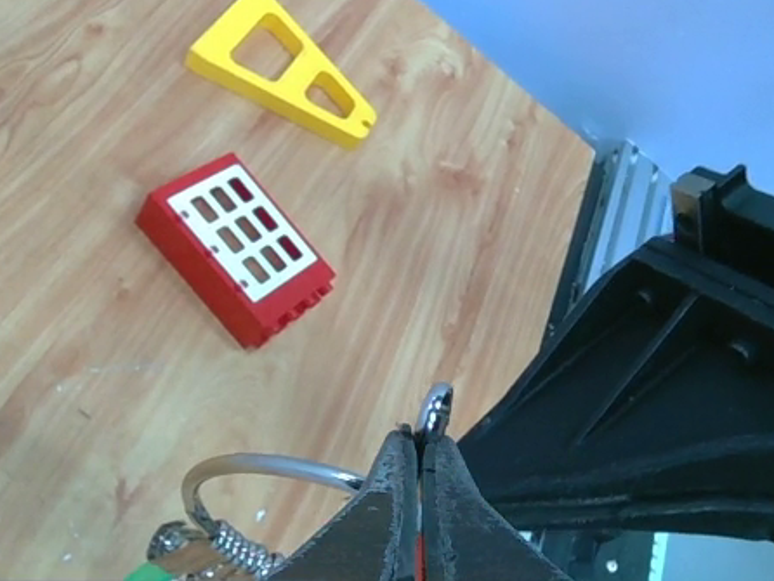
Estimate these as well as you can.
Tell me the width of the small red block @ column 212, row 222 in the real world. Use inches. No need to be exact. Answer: 3in
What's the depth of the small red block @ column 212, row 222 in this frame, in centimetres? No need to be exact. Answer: 42cm
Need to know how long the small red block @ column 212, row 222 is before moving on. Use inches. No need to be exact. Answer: 4in
